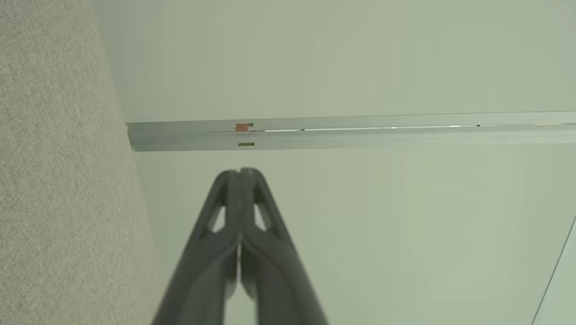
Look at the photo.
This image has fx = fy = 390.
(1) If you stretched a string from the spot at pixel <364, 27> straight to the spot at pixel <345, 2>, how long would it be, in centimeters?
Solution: approximately 5.4 centimeters
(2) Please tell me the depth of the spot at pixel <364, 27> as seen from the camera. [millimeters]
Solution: approximately 677 millimeters
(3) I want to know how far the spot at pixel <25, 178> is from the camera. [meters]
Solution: approximately 0.215 meters
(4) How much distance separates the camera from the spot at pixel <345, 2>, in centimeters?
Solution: approximately 65.1 centimeters
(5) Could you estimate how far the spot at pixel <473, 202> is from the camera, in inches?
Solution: approximately 34.7 inches
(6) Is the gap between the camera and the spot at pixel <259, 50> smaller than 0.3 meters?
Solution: no
